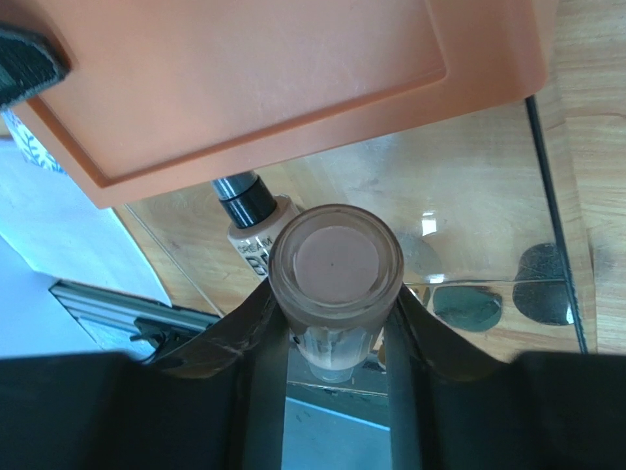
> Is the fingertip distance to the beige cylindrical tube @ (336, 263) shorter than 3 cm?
nope
